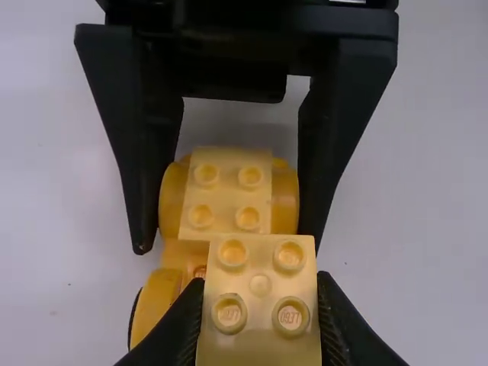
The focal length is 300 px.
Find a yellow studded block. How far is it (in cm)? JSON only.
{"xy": [260, 316], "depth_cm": 8.1}
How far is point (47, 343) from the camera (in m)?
0.12
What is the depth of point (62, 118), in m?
0.17
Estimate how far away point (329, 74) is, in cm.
9.6
